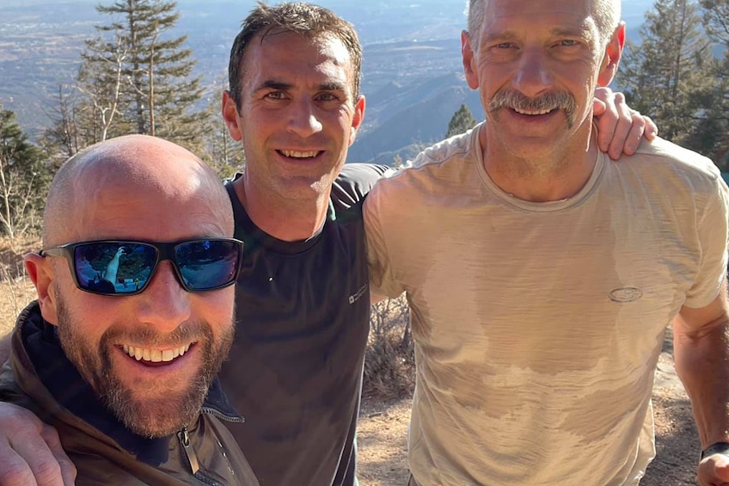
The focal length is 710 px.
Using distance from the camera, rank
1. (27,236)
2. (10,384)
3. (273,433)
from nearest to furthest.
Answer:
(10,384) < (273,433) < (27,236)

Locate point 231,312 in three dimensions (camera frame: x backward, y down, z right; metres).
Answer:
(-1.40, 0.14, -0.27)

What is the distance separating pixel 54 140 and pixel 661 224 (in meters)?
30.5

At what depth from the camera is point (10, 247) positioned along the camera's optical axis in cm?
1078

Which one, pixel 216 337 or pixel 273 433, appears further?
pixel 273 433

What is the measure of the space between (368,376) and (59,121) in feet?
83.7

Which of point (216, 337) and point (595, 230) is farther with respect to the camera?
point (595, 230)

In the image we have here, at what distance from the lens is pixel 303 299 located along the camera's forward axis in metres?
1.85

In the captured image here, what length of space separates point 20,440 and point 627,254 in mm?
1483

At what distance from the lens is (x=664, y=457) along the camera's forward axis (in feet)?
15.3

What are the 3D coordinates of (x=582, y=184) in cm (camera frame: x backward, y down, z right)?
(-192, -15, 57)

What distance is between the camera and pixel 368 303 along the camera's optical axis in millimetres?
2034

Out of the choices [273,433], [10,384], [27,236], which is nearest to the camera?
[10,384]

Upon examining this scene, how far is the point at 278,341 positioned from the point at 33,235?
12858 millimetres

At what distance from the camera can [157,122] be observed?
105 ft

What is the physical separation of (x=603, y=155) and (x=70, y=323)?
144 centimetres

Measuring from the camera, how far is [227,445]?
1426 millimetres

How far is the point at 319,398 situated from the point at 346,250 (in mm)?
423

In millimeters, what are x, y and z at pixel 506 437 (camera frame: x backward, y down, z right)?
(-1934, 526, 382)

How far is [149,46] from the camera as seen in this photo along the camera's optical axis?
1181 inches

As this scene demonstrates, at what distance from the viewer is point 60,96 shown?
24.5m

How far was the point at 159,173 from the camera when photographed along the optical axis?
1.25 metres
